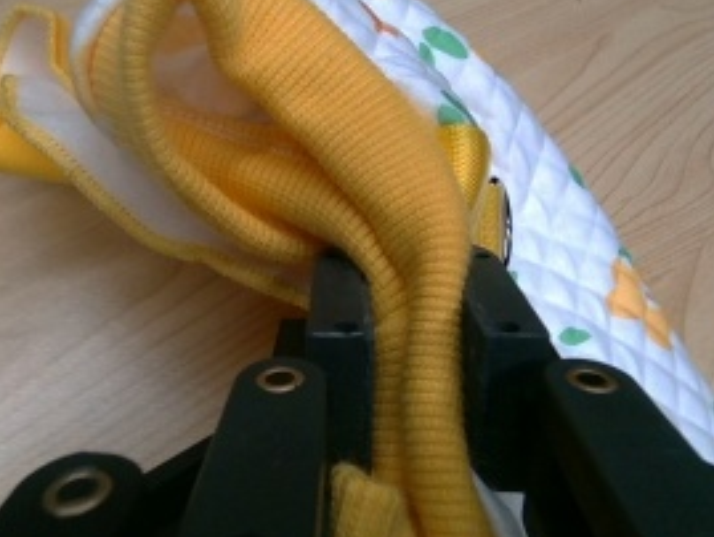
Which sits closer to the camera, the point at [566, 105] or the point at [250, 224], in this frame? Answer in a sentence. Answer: The point at [250, 224] is closer to the camera.
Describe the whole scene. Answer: A black robotic gripper holds a bunched-up piece of ribbed yellow fabric between its jaws. The yellow fabric seems to belong with white quilted cloth printed with green leaves and orange shapes. Everything is above a light surface with a wood-grain pattern.
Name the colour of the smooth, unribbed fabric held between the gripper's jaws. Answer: The fabric is ribbed, and it's yellow.
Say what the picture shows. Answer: A black gripper pinches ribbed yellow fabric beside white quilted cloth with a leafy print, over a light wood-grain surface.
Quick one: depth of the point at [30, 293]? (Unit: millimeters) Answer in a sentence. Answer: The depth is 157 mm.
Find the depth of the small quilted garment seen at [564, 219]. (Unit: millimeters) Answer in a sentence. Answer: Its depth is about 135 mm.
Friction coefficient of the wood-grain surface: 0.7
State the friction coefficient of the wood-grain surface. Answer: 0.7
